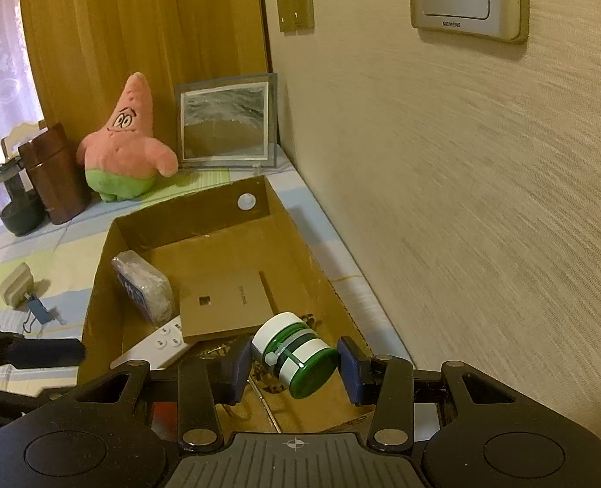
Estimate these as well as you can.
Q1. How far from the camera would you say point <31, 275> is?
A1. I'd say 361 millimeters.

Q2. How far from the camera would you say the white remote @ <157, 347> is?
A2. I'd say 267 millimeters.

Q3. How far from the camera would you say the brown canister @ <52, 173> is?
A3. I'd say 491 millimeters.

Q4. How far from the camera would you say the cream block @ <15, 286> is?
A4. I'd say 332 millimeters.

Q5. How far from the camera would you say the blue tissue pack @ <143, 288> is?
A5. I'd say 279 millimeters.

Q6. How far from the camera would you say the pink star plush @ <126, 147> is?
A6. I'd say 503 millimeters.

